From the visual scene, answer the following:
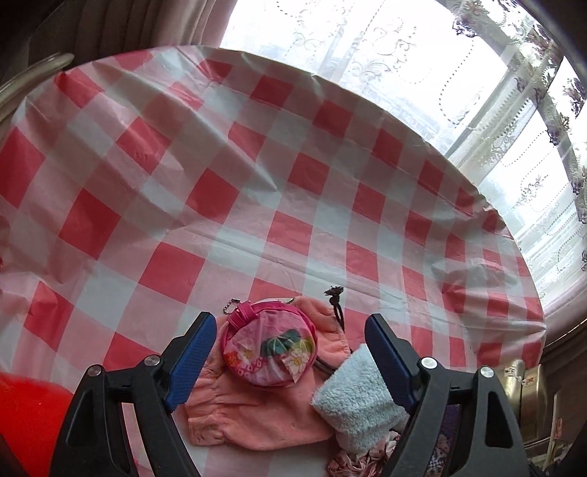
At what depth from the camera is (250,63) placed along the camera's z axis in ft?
0.913

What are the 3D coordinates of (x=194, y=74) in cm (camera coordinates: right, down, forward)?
(-14.3, -27.1, 24.0)

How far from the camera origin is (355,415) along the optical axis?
0.128 meters

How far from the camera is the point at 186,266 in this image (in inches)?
8.57

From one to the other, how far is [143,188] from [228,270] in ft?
0.424

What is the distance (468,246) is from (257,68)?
0.538 m

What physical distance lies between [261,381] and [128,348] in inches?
4.85

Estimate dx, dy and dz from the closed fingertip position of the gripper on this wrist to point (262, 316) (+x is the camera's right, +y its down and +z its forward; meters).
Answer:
(-0.021, 0.015, 0.043)

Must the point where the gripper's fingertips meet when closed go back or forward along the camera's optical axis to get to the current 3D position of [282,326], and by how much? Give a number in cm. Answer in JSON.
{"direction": "forward", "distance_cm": 3.6}

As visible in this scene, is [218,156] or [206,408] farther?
[218,156]

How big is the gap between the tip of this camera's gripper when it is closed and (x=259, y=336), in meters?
0.048

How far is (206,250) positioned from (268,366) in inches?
5.63

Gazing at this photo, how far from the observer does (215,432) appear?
0.131 metres

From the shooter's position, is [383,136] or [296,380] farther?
[383,136]

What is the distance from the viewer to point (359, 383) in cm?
14.7

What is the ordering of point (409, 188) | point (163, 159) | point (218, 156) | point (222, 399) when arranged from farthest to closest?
1. point (409, 188)
2. point (218, 156)
3. point (163, 159)
4. point (222, 399)

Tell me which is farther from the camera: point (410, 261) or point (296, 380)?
point (410, 261)

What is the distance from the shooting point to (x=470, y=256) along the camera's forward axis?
1.193 ft

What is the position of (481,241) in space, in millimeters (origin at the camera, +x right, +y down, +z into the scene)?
(434, -26, 374)

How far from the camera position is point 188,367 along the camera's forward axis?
76 mm

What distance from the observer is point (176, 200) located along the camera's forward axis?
0.230 metres

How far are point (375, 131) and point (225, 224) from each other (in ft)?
0.965

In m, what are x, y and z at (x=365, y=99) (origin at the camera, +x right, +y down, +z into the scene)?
(0.133, -0.270, 0.313)

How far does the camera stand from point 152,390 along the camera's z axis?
0.177ft

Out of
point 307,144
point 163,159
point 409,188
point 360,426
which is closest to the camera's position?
point 360,426

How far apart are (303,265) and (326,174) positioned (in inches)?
6.35

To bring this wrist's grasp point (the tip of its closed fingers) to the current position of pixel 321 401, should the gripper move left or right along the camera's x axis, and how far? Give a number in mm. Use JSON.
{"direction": "right", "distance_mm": 23}
